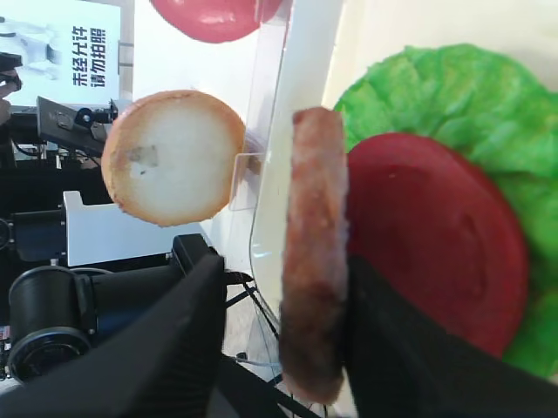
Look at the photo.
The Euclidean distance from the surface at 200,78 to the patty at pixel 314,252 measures 0.334 metres.
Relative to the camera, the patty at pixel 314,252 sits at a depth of 0.105 metres.
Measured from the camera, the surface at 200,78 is 0.403 metres away.
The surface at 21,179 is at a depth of 1.430 metres.
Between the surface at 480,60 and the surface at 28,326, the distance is 0.397 metres.
